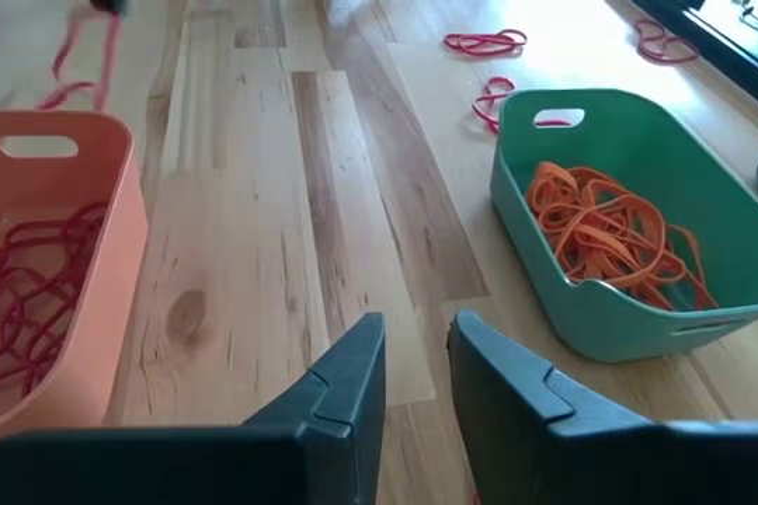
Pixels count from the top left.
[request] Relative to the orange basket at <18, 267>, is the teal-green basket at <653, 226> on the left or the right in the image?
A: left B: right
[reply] B
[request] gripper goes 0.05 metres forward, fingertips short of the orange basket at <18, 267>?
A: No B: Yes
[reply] B
